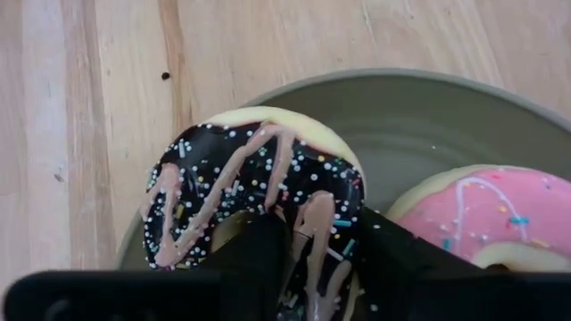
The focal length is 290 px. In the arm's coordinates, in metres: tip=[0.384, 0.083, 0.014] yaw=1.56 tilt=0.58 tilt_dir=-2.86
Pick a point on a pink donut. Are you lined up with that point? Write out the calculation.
Pink donut: at (472, 214)
Going straight down, the gripper lands at: (315, 211)
Gap right in the picture ≈ 0.042 m
Gap up in the picture ≈ -0.003 m
Picture right, in the arm's axes = (cos(yaw), sin(yaw)) = (cos(1.56), sin(1.56)) = (0.011, 1.000)
Picture up, in the arm's axes = (-sin(yaw), cos(yaw)) = (-1.000, 0.011)
Move = gap right * picture right + gap up * picture up = 0.042 * (0.011, 1.000) + (-0.003) * (-1.000, 0.011) = (0.003, 0.042) m
Target = tip + move = (0.384, 0.083) + (0.003, 0.042) = (0.387, 0.125) m
Distance to move = sqrt(0.003^2 + 0.042^2) = 0.042 m
Lined up (within 0.02 m)? 0.042 >= 0.02, so no
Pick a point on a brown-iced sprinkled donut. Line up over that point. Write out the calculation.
Brown-iced sprinkled donut: at (241, 178)
Going straight down, the gripper lands at: (315, 211)
Gap right in the picture ≈ -0.018 m
Gap up in the picture ≈ 0.008 m
Picture right, in the arm's axes = (cos(yaw), sin(yaw)) = (cos(1.56), sin(1.56)) = (0.011, 1.000)
Picture up, in the arm's axes = (-sin(yaw), cos(yaw)) = (-1.000, 0.011)
Move = gap right * picture right + gap up * picture up = -0.018 * (0.011, 1.000) + 0.008 * (-1.000, 0.011) = (-0.008, -0.018) m
Target = tip + move = (0.384, 0.083) + (-0.008, -0.018) = (0.376, 0.065) m
Distance to move = sqrt((-0.008)^2 + (-0.018)^2) = 0.01970 m
Lined up already (within 0.02 m)? 0.01970 < 0.02, so yes
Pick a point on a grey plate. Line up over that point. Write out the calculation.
Grey plate: at (419, 124)
Going straight down, the gripper lands at: (315, 211)
Gap right in the picture ≈ 0.041 m
Gap up in the picture ≈ 0.032 m
Picture right, in the arm's axes = (cos(yaw), sin(yaw)) = (cos(1.56), sin(1.56)) = (0.011, 1.000)
Picture up, in the arm's axes = (-sin(yaw), cos(yaw)) = (-1.000, 0.011)
Move = gap right * picture right + gap up * picture up = 0.041 * (0.011, 1.000) + 0.032 * (-1.000, 0.011) = (-0.032, 0.041) m
Target = tip + move = (0.384, 0.083) + (-0.032, 0.041) = (0.352, 0.124) m
Distance to move = sqrt((-0.032)^2 + 0.041^2) = 0.052 m
Lined up already (within 0.02 m)? 0.052 >= 0.02, so no
